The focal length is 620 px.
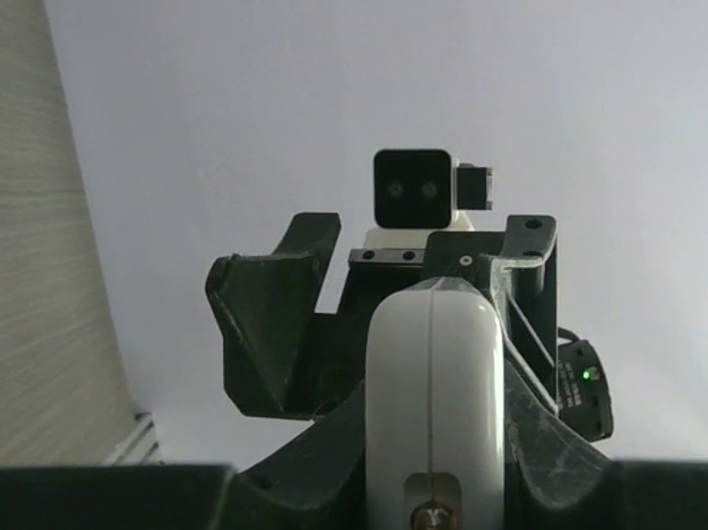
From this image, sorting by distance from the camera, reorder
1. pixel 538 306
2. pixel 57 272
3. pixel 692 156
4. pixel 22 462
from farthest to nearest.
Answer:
pixel 692 156 → pixel 57 272 → pixel 22 462 → pixel 538 306

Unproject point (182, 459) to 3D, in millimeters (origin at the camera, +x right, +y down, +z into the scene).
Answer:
(-227, 264, 870)

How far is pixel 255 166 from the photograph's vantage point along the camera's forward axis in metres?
0.82

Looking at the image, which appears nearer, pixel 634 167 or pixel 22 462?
pixel 22 462

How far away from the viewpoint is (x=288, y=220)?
83.2cm

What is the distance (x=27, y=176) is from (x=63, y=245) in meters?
0.08

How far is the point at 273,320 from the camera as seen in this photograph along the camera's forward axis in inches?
9.12

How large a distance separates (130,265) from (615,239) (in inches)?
25.69

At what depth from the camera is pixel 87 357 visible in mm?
733

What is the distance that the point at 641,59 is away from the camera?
818 mm

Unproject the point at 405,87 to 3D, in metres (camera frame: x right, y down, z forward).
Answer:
(0.070, -0.233, 0.818)

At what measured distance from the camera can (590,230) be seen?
2.765ft

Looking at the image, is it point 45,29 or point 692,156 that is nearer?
point 45,29

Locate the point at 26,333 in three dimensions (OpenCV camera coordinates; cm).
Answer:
(-29.7, 6.4, 61.9)

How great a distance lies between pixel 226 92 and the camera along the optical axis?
0.81m

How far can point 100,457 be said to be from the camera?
71.5 cm

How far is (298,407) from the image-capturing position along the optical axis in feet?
0.82

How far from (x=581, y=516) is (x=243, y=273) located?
6.95 inches

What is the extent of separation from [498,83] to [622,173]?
0.22 m

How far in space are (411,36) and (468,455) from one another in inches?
31.97

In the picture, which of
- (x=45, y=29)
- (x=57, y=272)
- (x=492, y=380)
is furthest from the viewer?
(x=45, y=29)

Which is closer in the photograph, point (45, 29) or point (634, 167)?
point (45, 29)

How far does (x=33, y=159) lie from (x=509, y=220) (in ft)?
1.89
